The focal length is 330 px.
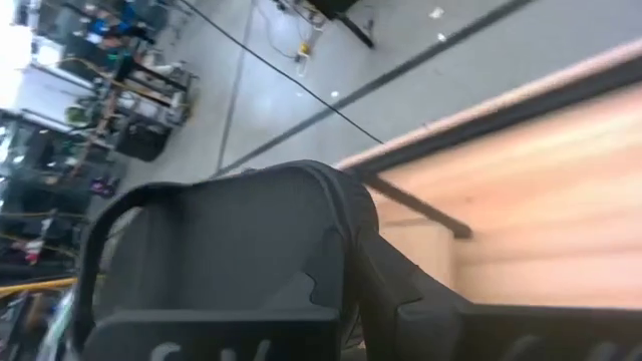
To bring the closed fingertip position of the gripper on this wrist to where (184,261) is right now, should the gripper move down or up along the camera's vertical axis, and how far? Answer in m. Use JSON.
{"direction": "down", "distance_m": 0.023}

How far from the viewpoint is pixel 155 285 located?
177mm

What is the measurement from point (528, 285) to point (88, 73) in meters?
5.172

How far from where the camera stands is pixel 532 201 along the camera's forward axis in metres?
0.300

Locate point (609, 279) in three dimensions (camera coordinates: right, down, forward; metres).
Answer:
(0.220, 0.073, 0.244)

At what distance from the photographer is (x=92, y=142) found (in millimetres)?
4579

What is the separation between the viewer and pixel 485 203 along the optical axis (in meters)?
0.330

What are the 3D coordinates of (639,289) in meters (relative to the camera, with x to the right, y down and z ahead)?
(0.229, 0.076, 0.231)

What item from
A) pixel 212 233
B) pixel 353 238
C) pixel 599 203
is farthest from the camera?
pixel 599 203

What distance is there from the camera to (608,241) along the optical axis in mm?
251

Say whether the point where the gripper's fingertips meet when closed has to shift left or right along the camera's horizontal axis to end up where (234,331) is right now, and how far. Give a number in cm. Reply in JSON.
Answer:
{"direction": "left", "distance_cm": 2.0}

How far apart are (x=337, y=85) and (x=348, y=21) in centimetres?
41.3

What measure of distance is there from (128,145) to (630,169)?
5349 millimetres

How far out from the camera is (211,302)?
0.155 metres

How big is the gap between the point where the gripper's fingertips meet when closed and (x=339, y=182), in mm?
29

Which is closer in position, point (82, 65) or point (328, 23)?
point (328, 23)

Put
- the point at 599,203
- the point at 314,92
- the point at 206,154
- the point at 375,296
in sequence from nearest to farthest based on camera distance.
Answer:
the point at 375,296
the point at 599,203
the point at 314,92
the point at 206,154

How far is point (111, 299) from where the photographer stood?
182 mm

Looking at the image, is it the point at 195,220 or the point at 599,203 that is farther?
the point at 599,203

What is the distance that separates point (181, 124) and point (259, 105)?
87.08 inches

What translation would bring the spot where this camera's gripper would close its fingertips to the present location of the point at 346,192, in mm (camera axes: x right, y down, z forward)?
(0, -15, 20)

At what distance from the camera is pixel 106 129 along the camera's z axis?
4.553 m

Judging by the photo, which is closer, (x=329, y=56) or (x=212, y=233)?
(x=212, y=233)

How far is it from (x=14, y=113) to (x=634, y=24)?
19.041 feet

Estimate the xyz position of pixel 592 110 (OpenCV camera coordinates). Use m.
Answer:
(0.245, -0.065, 0.289)

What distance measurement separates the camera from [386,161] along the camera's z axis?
0.428 meters

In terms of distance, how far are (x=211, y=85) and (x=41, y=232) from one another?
3530 millimetres
